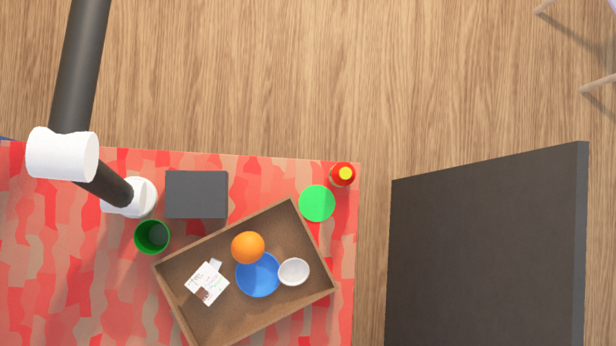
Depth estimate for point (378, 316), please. about 2.39m
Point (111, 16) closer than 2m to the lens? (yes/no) no
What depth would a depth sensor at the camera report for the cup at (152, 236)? about 1.50m
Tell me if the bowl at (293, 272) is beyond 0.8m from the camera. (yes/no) yes
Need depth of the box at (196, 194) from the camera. about 1.42m
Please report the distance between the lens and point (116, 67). about 2.37m
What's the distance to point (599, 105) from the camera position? about 2.51m
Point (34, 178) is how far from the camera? about 1.49m
